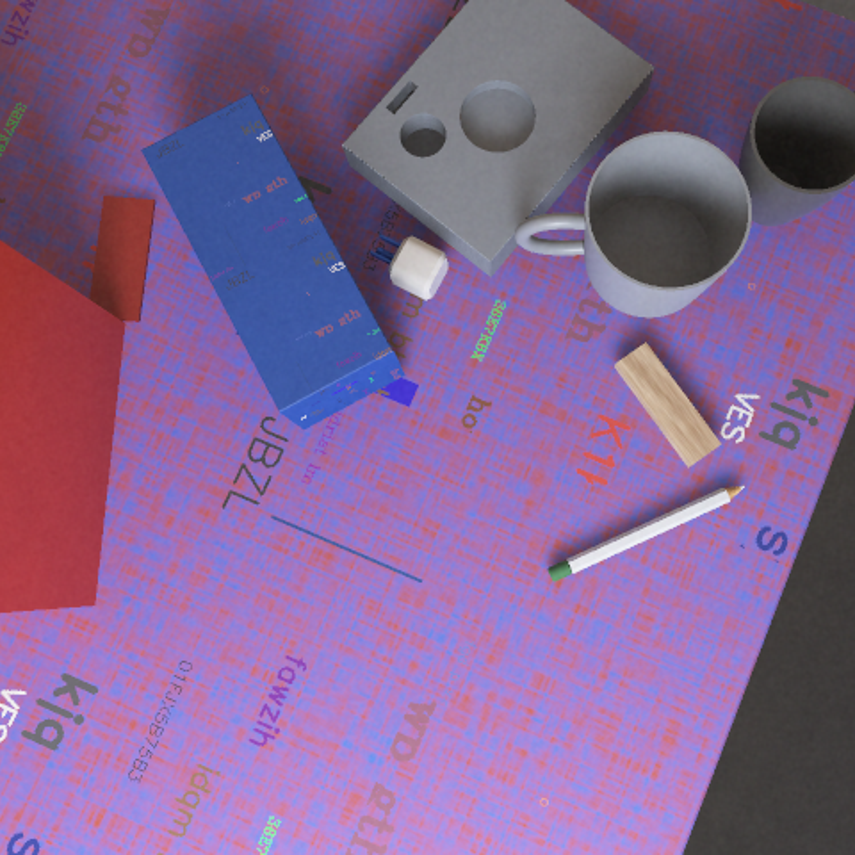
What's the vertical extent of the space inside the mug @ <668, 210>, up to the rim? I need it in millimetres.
83

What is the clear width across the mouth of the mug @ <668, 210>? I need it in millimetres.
94

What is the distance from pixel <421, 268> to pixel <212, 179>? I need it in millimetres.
137

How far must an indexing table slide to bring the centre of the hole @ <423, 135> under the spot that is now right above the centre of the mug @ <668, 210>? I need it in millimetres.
165

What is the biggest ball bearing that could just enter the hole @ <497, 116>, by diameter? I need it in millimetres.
50

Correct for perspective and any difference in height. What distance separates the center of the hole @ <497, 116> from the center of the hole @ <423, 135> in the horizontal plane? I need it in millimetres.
50

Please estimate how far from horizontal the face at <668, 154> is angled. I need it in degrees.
86

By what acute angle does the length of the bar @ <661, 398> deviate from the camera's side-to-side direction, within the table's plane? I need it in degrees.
55

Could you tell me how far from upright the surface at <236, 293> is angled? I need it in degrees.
90

